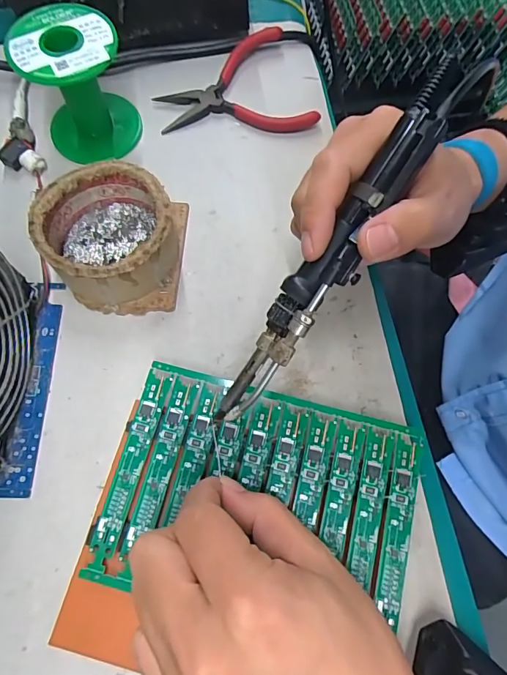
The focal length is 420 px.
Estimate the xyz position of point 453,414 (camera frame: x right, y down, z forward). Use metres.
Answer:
(0.193, 0.074, 0.404)

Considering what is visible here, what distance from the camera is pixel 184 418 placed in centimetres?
24.7

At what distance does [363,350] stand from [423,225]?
10.3 cm

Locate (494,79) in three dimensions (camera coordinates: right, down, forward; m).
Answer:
(0.372, -0.399, 0.648)

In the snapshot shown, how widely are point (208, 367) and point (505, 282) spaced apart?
11.74 inches

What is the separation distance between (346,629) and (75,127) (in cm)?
35.4

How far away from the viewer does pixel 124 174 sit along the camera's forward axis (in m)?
0.272

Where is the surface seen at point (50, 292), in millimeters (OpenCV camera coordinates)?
(-138, -31, 286)

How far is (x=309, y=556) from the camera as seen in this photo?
18.0 cm

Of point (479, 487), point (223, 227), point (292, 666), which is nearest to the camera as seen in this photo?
point (292, 666)

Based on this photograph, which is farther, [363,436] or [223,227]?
[223,227]

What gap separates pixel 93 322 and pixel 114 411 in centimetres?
6.3

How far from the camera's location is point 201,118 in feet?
1.109

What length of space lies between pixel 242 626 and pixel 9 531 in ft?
0.545

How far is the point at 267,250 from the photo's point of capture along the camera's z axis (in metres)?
0.303

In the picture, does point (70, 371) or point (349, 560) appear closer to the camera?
point (349, 560)

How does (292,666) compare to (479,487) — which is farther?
(479,487)

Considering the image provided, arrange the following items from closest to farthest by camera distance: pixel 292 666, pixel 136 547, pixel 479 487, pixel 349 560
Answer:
1. pixel 292 666
2. pixel 136 547
3. pixel 349 560
4. pixel 479 487

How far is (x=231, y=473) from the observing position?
23.7 cm

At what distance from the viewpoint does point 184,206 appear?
0.309m

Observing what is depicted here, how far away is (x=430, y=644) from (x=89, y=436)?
21.3 cm

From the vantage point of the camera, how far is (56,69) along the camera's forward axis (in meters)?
0.259

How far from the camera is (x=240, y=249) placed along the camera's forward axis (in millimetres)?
302
